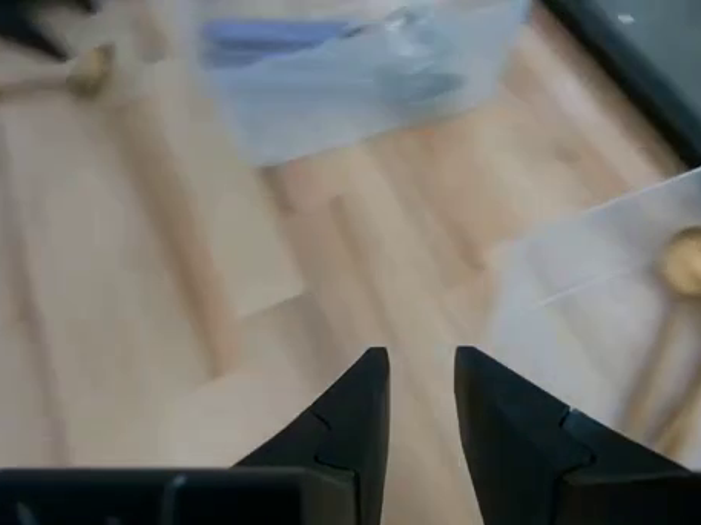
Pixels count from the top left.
Which way is the gold spoon seen at (694, 267), left or right of the gripper jaws?

Right

Please report the distance between the lens and the gold spoon seen at (694, 267).

Roughly 10.7 inches

